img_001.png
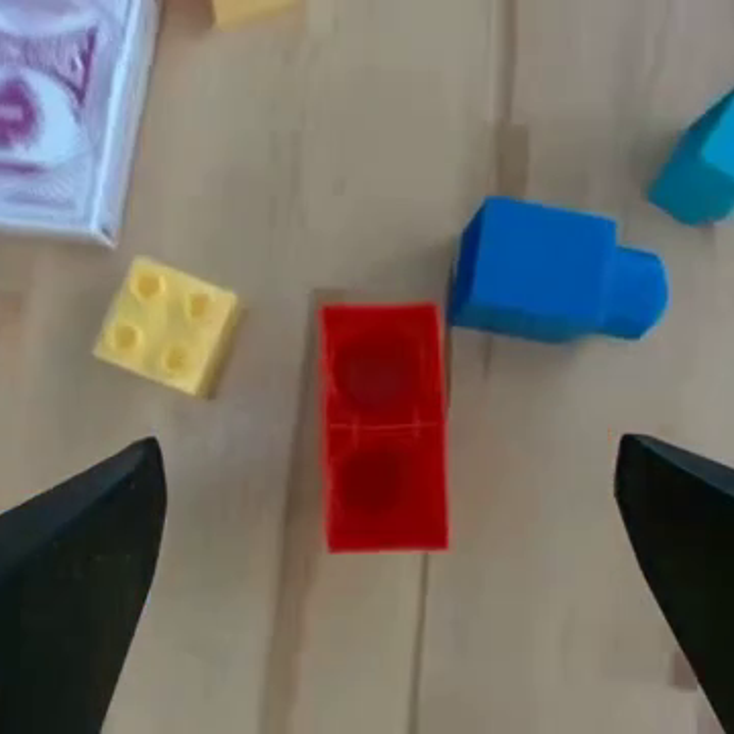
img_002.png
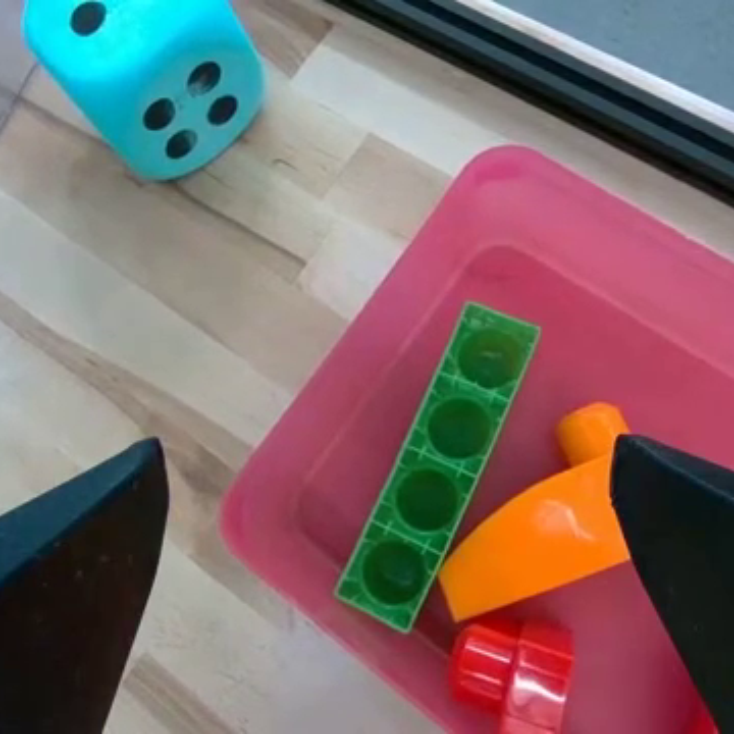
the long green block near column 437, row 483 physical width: 3 centimetres
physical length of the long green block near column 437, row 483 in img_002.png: 13 centimetres
